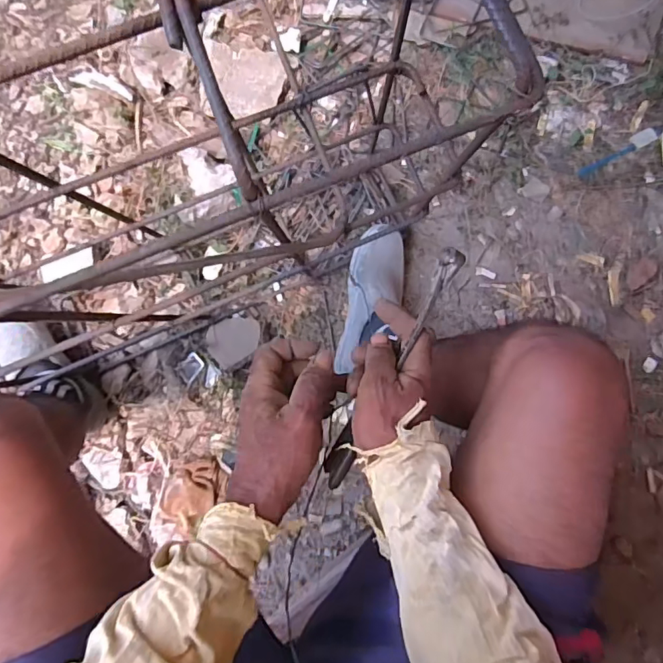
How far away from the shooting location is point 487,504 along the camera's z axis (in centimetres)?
38.9

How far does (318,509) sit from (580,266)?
1.904 ft

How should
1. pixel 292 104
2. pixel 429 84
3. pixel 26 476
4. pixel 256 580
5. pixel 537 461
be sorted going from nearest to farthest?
pixel 537 461 → pixel 26 476 → pixel 292 104 → pixel 256 580 → pixel 429 84

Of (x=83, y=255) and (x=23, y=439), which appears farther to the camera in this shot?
(x=83, y=255)

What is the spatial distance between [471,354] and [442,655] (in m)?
0.245

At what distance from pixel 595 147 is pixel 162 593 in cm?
88.4

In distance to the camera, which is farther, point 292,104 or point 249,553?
point 292,104

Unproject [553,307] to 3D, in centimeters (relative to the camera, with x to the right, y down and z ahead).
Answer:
(36.6, -4.2, 77.9)

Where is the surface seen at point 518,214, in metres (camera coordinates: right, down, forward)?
(0.330, -0.207, 0.819)

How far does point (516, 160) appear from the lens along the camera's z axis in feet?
2.683

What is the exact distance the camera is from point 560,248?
80.2 cm

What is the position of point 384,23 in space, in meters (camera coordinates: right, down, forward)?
(0.105, -0.612, 0.903)

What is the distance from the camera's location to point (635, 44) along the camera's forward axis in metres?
0.791

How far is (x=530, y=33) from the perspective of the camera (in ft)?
2.793

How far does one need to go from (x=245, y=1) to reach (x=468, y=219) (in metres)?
0.633

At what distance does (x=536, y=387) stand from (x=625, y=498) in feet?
1.650

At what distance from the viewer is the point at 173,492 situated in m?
0.828

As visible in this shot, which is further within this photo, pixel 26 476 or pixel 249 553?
pixel 26 476

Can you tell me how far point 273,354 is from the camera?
0.429 meters

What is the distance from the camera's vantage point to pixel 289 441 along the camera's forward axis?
1.247 ft

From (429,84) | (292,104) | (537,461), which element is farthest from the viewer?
(429,84)

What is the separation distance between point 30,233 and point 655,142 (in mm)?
1108

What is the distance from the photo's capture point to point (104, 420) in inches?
34.01
